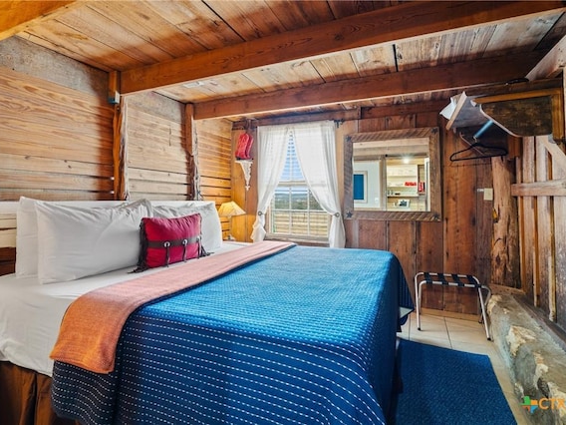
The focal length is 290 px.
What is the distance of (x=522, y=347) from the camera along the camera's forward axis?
5.49 feet

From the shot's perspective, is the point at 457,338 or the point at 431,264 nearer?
the point at 457,338

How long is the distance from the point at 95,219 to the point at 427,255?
3163 millimetres

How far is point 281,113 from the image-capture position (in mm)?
3807

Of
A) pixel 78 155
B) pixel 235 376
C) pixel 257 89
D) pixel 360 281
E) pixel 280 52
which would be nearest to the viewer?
pixel 235 376

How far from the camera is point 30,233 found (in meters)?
1.76

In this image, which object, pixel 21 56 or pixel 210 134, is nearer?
pixel 21 56

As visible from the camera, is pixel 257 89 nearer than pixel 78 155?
No

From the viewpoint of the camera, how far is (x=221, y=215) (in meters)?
3.80

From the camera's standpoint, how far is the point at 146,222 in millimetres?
2054

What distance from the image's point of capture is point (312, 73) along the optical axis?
265 centimetres

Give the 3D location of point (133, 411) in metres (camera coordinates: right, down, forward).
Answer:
(-0.55, 0.73, 1.08)

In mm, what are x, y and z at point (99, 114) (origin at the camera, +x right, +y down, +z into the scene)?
(-1566, -837, 2524)

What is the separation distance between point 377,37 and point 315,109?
188cm

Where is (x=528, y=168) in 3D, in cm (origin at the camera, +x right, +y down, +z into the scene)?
(199, -36, 235)

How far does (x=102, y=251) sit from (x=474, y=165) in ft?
11.4

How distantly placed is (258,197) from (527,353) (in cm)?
310

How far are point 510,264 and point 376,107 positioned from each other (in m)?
2.14

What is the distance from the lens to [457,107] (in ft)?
7.45

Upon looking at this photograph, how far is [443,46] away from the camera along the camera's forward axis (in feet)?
7.00

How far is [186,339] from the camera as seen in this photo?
3.43ft

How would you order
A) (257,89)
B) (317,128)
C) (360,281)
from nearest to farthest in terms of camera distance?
(360,281) → (257,89) → (317,128)

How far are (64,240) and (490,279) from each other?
357 centimetres
